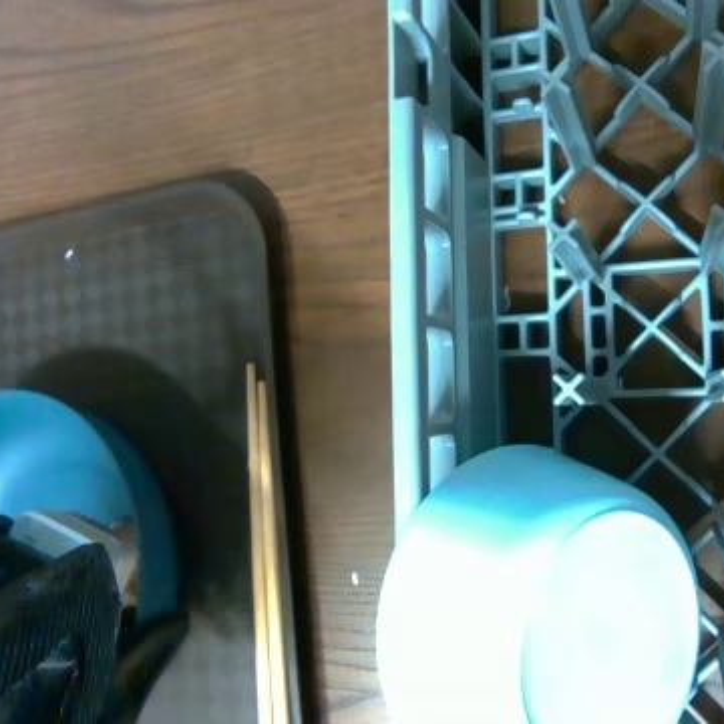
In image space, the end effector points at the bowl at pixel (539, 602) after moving down.
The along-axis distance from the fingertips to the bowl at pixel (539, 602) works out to 2.8 in.
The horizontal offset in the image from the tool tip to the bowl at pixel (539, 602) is 0.9 in to the right.
